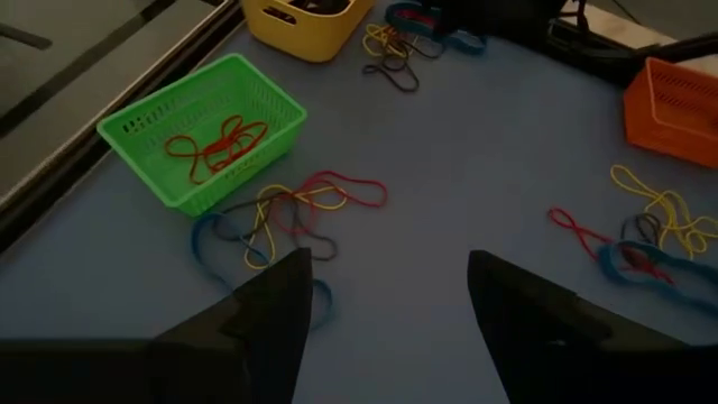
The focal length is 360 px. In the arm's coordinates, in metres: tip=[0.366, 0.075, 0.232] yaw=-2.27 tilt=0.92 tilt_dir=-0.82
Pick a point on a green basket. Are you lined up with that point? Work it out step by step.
Green basket: pixel (226, 90)
Going straight down, the gripper lands at: (329, 371)
Gap right in the picture ≈ -0.128 m
Gap up in the picture ≈ 0.267 m
Picture right, in the arm's axes = (cos(yaw), sin(yaw)) = (cos(-2.27), sin(-2.27)) = (-0.644, -0.765)
Picture up, in the arm's axes = (-sin(yaw), cos(yaw)) = (0.765, -0.644)
Move = gap right × picture right + gap up × picture up = -0.128 × (-0.644, -0.765) + 0.267 × (0.765, -0.644) = (0.287, -0.074) m
Goal = tip + move = (0.366, 0.075) + (0.287, -0.074) = (0.653, 0.001) m
Length of the move = √(0.287² + (-0.074)²) = 0.296 m
Lined up (within 0.02 m)? 0.296 ≥ 0.02, so no
